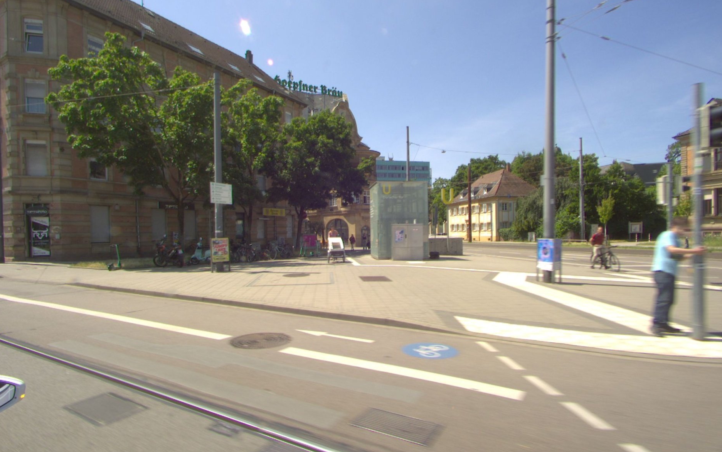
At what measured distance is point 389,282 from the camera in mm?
11129

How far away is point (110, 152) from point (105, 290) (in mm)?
13482

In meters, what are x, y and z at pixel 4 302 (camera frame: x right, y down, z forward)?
(-8.72, 1.79, 9.18)

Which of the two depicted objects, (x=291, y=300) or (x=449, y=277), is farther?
(x=449, y=277)

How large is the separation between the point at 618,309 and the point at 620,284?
460cm

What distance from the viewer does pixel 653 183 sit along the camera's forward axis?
38.3 ft

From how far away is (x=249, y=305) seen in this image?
8.28m

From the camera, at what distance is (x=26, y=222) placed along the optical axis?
2248 centimetres

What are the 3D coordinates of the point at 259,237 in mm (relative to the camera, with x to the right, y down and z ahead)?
(-10007, 1083, 37227)

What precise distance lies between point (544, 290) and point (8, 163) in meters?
29.6

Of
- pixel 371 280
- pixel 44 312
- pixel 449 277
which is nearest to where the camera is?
pixel 44 312

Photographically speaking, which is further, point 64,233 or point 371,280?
point 64,233

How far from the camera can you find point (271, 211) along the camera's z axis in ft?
124

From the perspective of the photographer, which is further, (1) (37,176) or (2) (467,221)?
(2) (467,221)

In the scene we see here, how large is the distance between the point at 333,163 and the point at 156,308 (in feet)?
74.5

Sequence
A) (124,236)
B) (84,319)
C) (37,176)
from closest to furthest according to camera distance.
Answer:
(84,319), (37,176), (124,236)

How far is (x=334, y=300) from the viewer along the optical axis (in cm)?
844

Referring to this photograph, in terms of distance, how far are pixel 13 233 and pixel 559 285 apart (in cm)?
2874

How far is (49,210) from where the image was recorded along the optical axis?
22.4m

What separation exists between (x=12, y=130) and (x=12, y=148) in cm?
102

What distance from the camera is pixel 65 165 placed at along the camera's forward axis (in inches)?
912

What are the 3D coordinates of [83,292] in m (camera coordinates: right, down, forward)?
(-8.04, 1.83, 10.93)

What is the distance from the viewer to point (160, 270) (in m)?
16.5
